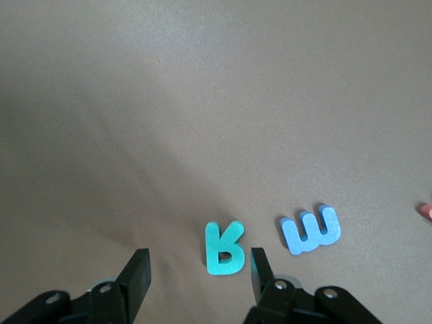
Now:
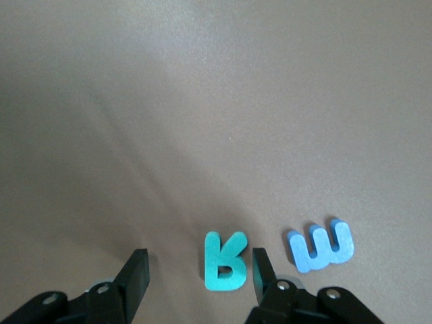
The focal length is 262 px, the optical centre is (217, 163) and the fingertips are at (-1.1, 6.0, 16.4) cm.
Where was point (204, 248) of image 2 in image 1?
[205, 237]
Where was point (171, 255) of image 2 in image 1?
[173, 244]
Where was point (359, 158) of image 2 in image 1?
[342, 149]
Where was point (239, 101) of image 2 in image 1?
[230, 102]
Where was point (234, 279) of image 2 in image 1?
[233, 263]
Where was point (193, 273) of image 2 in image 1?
[196, 260]
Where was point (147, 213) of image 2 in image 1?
[148, 206]
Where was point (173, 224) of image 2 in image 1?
[174, 216]
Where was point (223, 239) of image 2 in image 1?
[221, 228]
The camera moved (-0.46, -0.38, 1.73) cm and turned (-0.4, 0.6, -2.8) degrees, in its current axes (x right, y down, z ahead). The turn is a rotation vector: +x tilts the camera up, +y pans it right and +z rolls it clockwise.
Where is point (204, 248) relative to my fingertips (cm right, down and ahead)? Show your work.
In image 1: (205, 237)
Lens distortion: small
Without the rotation = (205, 237) rotated by (0.4, -0.6, 2.8) degrees = (199, 234)
Parallax in y = 234 - 248 = -14 px
Pixels from centre = 234 - 163 = 71 px
Depth = (focal length * move down - pixels from centre * move ahead) / parallax = (262 * (-0.38) - 71 * 1.73) / (-14) = (-99.56 - 122.83) / (-14) = -222.39 / (-14) = 15.9 cm
Right of the camera = (x - centre x) * depth / focal length = (204 - 217) * 15.9 / 262 = -0.8 cm
Down from the camera = (y - centre y) * depth / focal length = (248 - 163) * 15.9 / 262 = 5.2 cm
Offset = (right, down, depth) - fingertips = (-0.8, 5.2, 15.9) - (-1.1, 6.0, 16.4) = (0.3, -0.8, -0.5) cm
Would the fingertips close on that exact spot? yes
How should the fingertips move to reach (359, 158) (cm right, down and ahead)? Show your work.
In image 1: (342, 149)
Lens distortion: small
Without the rotation = (342, 149) rotated by (0.4, -0.6, 2.8) degrees = (339, 153)
Parallax in x = 339 - 359 = -20 px
Pixels from centre = 339 - 217 = 122 px
Depth = (focal length * move right - pixels from centre * move ahead) / parallax = (262 * (-0.46) - 122 * 1.73) / (-20) = (-120.52 - 211.06) / (-20) = -331.58 / (-20) = 16.6 cm
Right of the camera = (x - centre x) * depth / focal length = (359 - 217) * 16.6 / 262 = 9.0 cm
Down from the camera = (y - centre y) * depth / focal length = (158 - 163) * 16.6 / 262 = -0.3 cm
Offset = (right, down, depth) - fingertips = (9.0, -0.3, 16.6) - (-1.1, 6.0, 16.4) = (10.1, -6.3, 0.2) cm
Would the fingertips close on that exact spot? no
